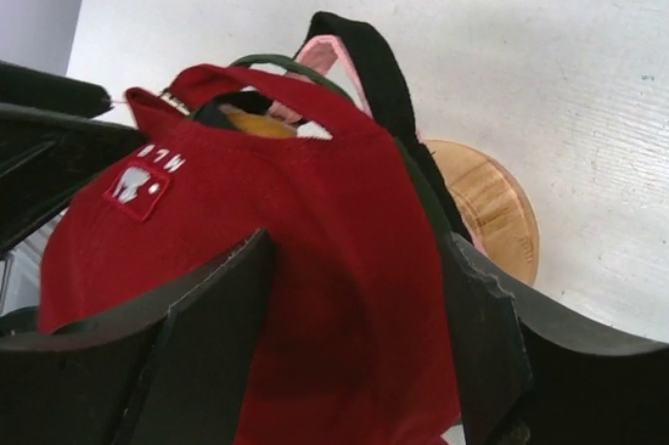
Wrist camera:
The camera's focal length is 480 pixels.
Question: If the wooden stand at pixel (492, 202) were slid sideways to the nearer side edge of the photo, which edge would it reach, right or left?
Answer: Right.

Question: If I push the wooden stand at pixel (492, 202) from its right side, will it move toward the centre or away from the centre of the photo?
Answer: Toward the centre.

